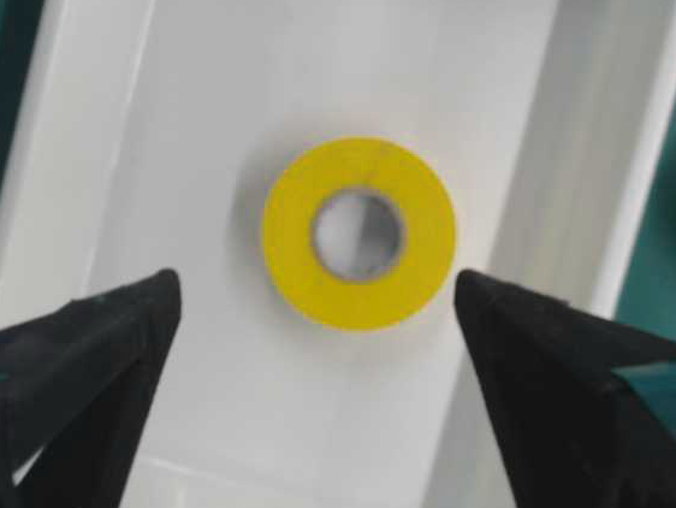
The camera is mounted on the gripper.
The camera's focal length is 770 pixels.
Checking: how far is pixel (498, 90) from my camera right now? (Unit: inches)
12.1
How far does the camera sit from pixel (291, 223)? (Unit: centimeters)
29.0
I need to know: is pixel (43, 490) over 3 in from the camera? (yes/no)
Yes.
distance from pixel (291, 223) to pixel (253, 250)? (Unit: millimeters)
30
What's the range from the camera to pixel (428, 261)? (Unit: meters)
0.291
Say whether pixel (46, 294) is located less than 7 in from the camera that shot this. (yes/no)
No.
